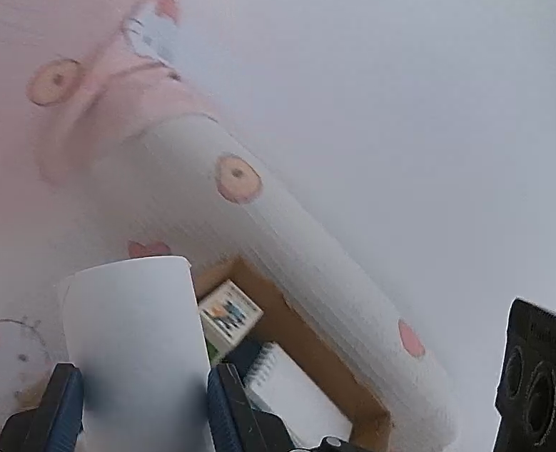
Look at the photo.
Query: Which is farther out, the white patterned bolster at x=277, y=247 or the tube at x=141, y=361? Answer in a sentence.
Result: The white patterned bolster is farther.
Query: For this image, is the camera closer to pixel x=88, y=339 or not, when compared with pixel x=221, y=62?
Result: yes
Query: Pixel x=507, y=146 — depth? Tell me briefly.
Result: Somewhere near 569 mm.
Query: By how much does the camera's distance to pixel x=459, y=148 exceed its distance to pixel x=32, y=18? Tell me briefly.
Result: 169 mm, approximately.
Query: Guess how far pixel x=493, y=214 is from the lens. Answer in a sentence.
Result: It's about 578 mm away.
